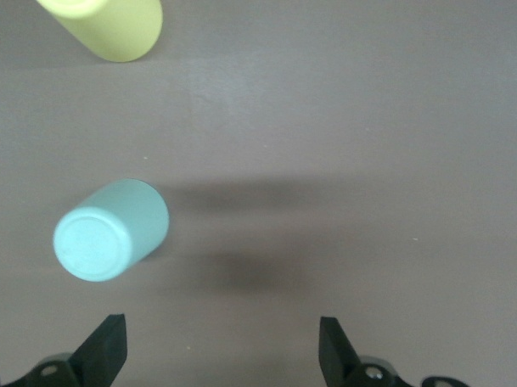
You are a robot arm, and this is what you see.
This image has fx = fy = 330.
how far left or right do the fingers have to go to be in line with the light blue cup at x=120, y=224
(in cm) Left by 7.8 cm
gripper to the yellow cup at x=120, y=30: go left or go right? Left
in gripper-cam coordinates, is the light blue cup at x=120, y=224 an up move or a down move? Up
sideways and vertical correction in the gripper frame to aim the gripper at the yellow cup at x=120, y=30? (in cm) Left by 8.1 cm, then up by 17.7 cm
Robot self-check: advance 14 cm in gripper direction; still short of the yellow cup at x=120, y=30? No
